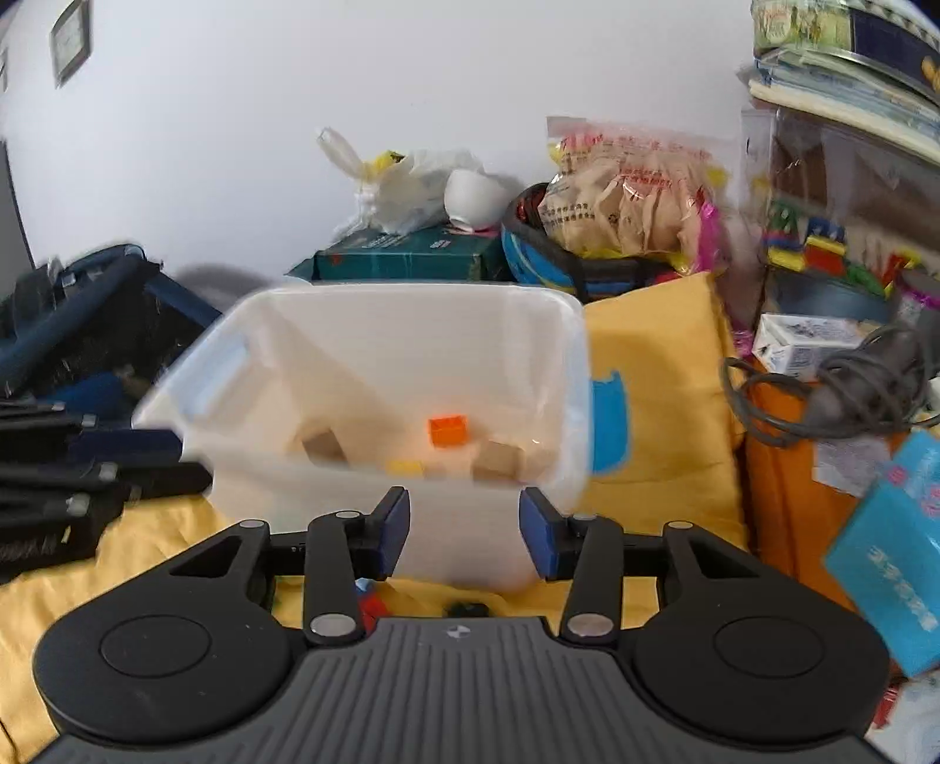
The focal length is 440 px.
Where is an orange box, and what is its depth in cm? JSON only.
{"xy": [448, 431], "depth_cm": 36.4}
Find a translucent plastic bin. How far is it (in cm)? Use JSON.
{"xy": [367, 362], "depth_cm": 35.8}
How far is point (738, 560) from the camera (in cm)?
6.9
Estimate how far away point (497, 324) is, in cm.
31.1
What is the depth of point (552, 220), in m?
0.469
